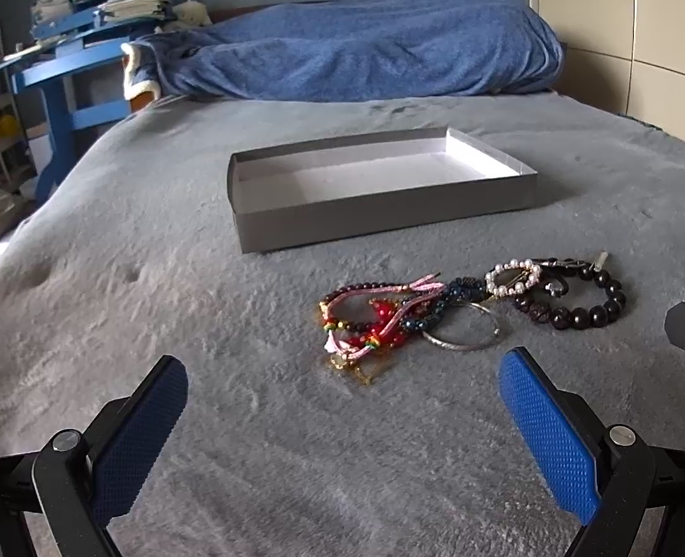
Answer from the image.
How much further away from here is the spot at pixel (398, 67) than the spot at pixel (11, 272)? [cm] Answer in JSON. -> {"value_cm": 72.8}
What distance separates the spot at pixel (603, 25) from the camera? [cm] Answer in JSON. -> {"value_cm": 117.4}
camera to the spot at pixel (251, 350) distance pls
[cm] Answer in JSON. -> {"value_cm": 21.7}
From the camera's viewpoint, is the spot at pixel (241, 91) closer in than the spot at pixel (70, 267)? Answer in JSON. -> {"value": false}
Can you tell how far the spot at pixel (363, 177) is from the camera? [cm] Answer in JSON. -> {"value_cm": 43.2}
